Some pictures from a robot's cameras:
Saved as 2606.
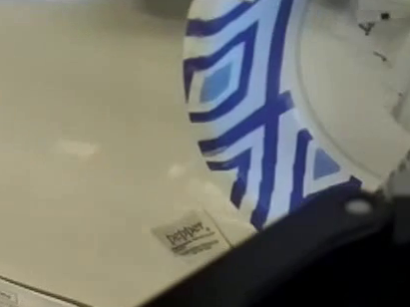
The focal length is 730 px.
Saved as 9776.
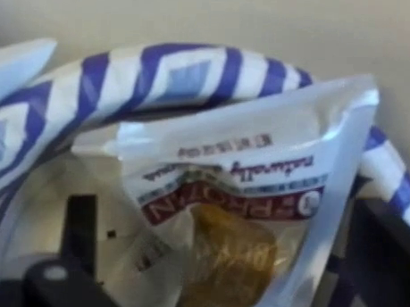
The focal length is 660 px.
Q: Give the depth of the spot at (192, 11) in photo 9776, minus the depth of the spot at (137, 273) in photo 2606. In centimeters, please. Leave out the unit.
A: -19.5
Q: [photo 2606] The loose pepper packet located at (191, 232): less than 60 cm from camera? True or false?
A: true
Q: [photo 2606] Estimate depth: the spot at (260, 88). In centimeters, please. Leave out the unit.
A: 22.1
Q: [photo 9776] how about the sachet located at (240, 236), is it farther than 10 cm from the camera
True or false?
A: true
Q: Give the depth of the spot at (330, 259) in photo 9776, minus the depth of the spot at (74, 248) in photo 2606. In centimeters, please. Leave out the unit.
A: -18.4
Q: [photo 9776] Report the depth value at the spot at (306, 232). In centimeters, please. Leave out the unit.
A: 16.9
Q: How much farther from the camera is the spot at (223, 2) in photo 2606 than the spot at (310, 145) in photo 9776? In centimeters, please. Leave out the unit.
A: 3.8
